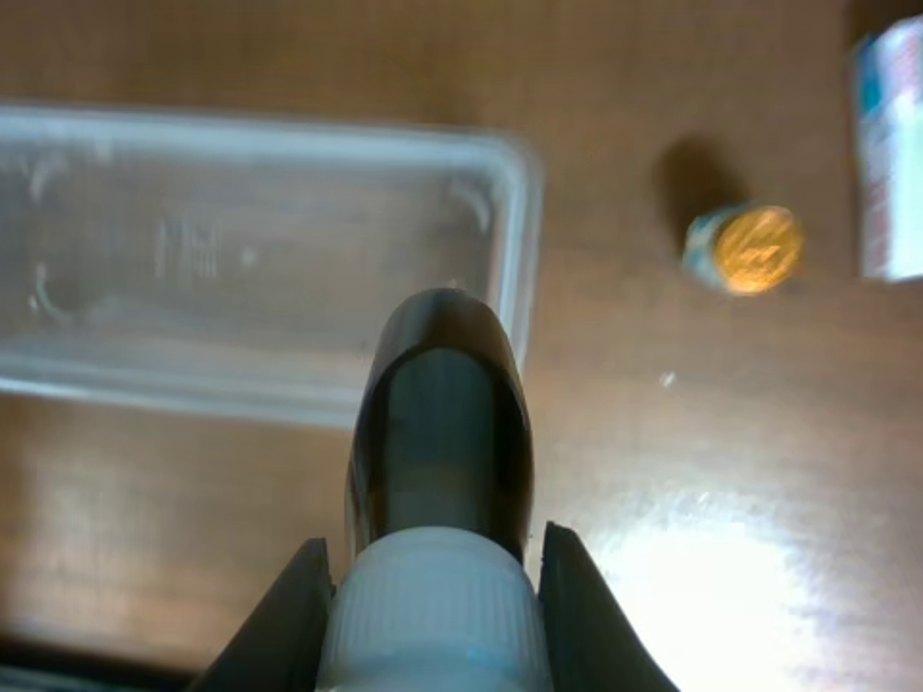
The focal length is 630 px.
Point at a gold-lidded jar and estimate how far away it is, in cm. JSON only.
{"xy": [745, 241], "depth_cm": 30.1}
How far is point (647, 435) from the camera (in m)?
0.377
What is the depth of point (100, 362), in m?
0.409
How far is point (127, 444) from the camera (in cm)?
41.9
